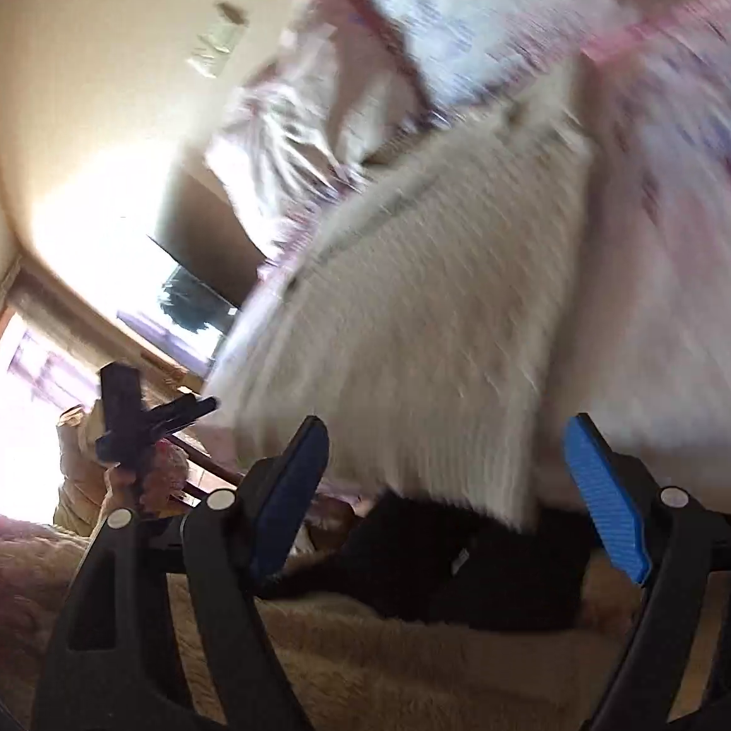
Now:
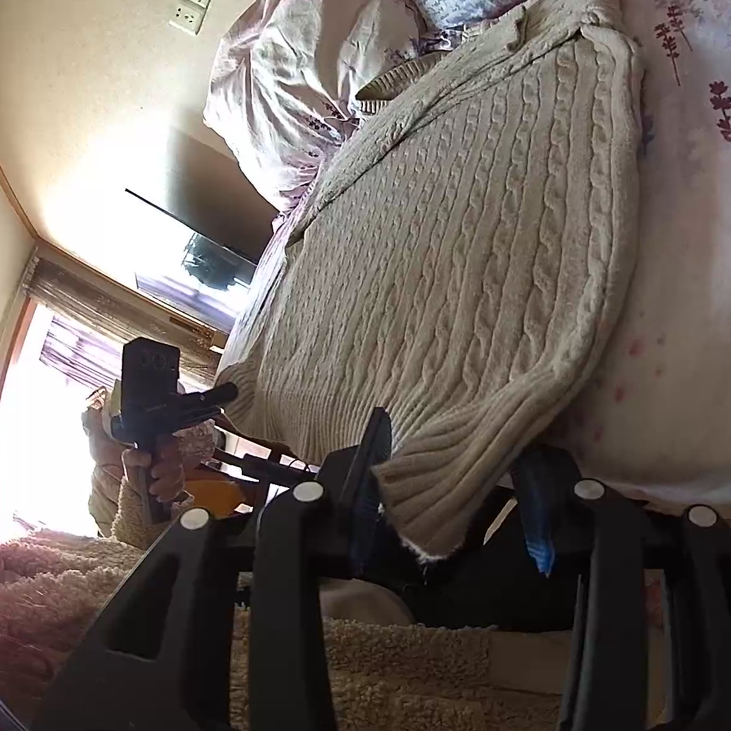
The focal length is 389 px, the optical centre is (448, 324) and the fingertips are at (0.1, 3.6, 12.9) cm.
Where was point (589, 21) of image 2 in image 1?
[565, 121]
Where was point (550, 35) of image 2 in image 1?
[533, 131]
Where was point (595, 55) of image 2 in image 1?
[566, 154]
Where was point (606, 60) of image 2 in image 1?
[574, 158]
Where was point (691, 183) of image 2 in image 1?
[622, 252]
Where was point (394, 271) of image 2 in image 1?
[398, 317]
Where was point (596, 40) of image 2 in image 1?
[568, 141]
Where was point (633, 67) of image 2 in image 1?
[592, 164]
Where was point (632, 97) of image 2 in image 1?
[588, 189]
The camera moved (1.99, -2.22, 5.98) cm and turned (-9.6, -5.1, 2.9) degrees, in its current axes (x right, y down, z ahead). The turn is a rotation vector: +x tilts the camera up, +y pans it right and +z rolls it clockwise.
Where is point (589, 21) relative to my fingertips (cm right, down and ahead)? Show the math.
Same point in image 1: (565, 121)
Lens distortion: too large to triangulate
Estimated depth: about 17.2 cm
Right of the camera: about 8.6 cm
Down from the camera: about -18.5 cm
From the fingertips = (right, down, depth) - fingertips = (8.6, -18.5, 17.2) - (0.1, 3.6, 12.9) = (8.5, -22.1, 4.3) cm
Between the fingers? no
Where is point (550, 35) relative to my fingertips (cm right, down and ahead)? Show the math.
Same point in image 1: (533, 131)
Lens distortion: too large to triangulate
Estimated depth: about 20.7 cm
Right of the camera: about 7.0 cm
Down from the camera: about -19.9 cm
From the fingertips = (right, down, depth) - fingertips = (7.0, -19.9, 20.7) - (0.1, 3.6, 12.9) = (6.9, -23.5, 7.8) cm
Between the fingers? no
